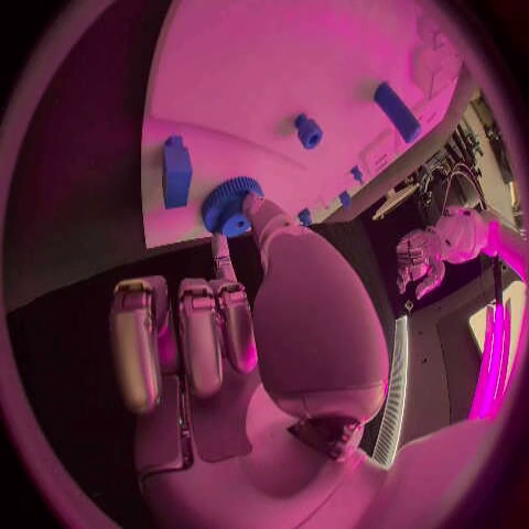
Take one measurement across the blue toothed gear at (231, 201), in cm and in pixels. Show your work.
Physical size ≈ 4.3 cm
Edges: (219, 231), (242, 177)
Size in the image = sqrt((242 - 219)^2 + (231 - 177)^2) = 59 px
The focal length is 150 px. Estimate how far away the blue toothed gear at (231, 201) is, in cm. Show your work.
Depth = focal length * physical size / size in the image = 150 * 4.3 / 59 = 10.9 cm
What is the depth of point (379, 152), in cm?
14.9
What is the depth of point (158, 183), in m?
0.076
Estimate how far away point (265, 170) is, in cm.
11.3
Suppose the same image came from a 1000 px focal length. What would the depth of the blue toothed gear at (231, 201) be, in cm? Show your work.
Depth = focal length * physical size / size in the image = 1000 * 4.3 / 59 = 72.9 cm
